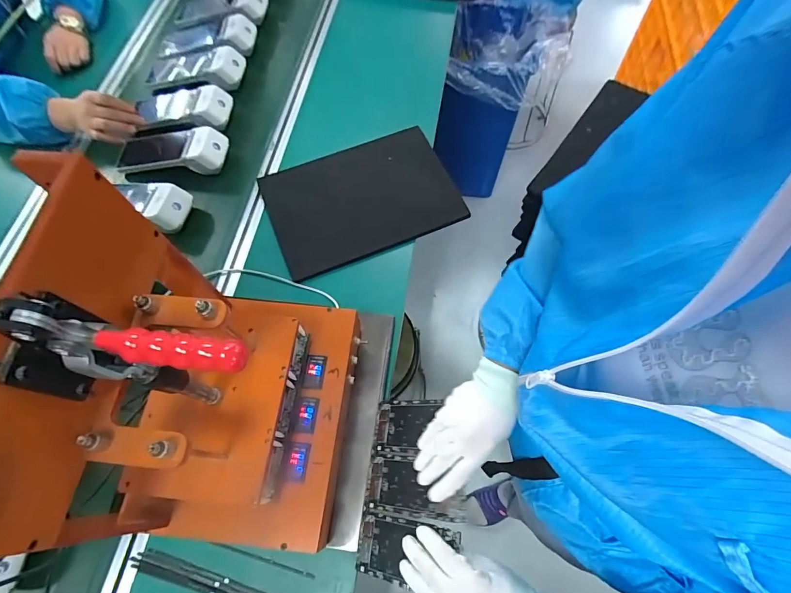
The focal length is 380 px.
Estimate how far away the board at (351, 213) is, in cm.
72.9
